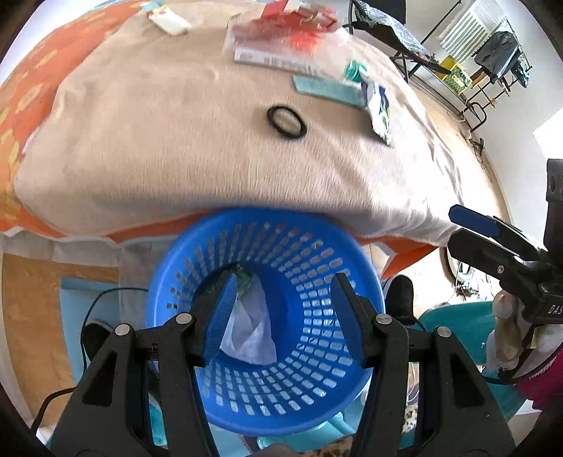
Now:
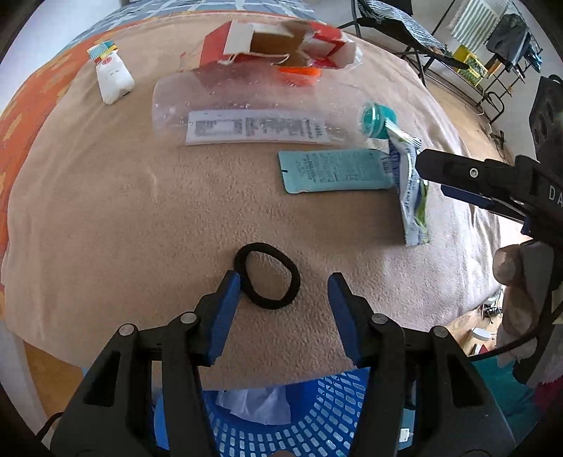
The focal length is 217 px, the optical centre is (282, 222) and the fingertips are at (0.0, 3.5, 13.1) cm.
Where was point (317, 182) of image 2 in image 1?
[316, 90]
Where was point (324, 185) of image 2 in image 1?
[320, 92]
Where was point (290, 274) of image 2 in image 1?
[300, 126]
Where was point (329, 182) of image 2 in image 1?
[323, 92]
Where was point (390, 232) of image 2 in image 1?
[364, 128]
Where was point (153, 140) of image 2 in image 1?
[212, 56]
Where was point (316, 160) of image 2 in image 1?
[315, 82]
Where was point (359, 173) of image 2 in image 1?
[342, 94]
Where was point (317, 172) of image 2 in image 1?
[316, 87]
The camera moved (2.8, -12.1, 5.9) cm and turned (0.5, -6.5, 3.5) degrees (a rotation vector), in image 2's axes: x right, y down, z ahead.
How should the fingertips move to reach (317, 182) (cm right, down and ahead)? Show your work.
Match in image 1: (316, 90)
Lens distortion: too large to triangulate
Estimated depth ~ 14.7 cm
Right of the camera = (x - centre x) * depth / focal length = (317 - 282) * 14.7 / 217 = 2.4 cm
Down from the camera = (y - centre y) * depth / focal length = (182 - 222) * 14.7 / 217 = -2.7 cm
From the fingertips = (right, down, depth) - fingertips = (2.4, -2.7, 14.7) - (0.0, 3.5, 13.1) = (2.4, -6.2, 1.6) cm
Between the fingers? no
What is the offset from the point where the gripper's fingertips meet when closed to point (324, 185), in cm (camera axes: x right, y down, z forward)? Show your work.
Match in image 1: (320, 92)
Lens distortion: too large to triangulate
Estimated depth ~ 14.7 cm
Right of the camera = (x - centre x) * depth / focal length = (324 - 282) * 14.7 / 217 = 2.8 cm
Down from the camera = (y - centre y) * depth / focal length = (185 - 222) * 14.7 / 217 = -2.5 cm
From the fingertips = (right, down, depth) - fingertips = (2.8, -2.5, 14.7) - (0.0, 3.5, 13.1) = (2.8, -6.0, 1.6) cm
Between the fingers? no
